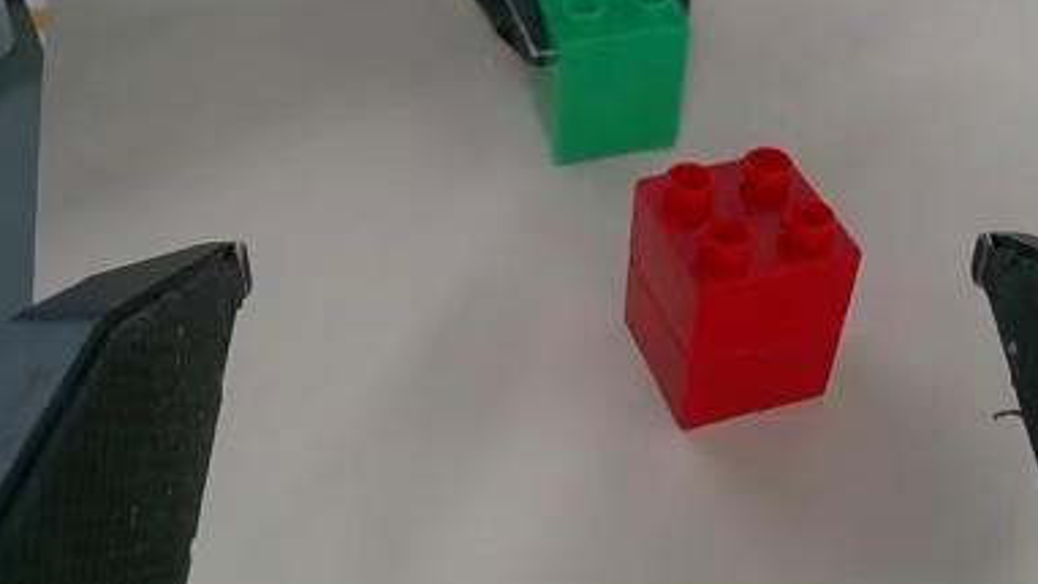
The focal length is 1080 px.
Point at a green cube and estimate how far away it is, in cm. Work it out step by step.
Position in the image: (612, 88)
Endpoints: (558, 54), (686, 54)
Span in pixels = 686 - 558 = 128 px
True span: about 3.1 cm
Distance from the camera = focal length * true span / span in pixels = 1080 * 3.1 / 128 = 26.2 cm
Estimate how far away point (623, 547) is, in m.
0.18
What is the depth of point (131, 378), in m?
0.08
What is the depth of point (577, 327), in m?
0.22
